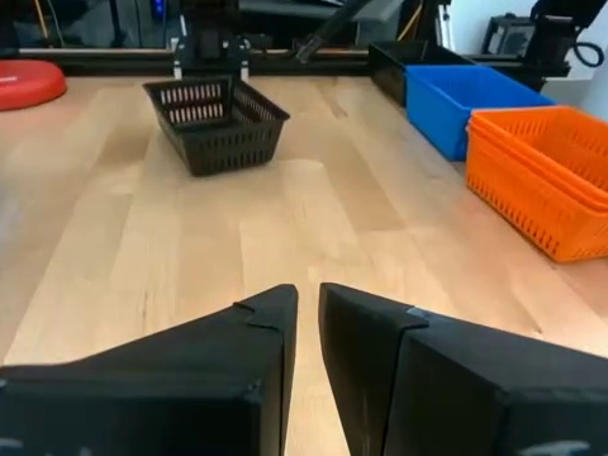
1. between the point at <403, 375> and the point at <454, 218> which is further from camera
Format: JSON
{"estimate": "point at <454, 218>"}
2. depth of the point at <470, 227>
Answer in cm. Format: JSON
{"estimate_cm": 37.5}
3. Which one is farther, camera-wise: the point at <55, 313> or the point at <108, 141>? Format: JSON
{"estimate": "point at <108, 141>"}
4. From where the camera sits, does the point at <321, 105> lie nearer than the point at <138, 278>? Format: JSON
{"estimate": false}
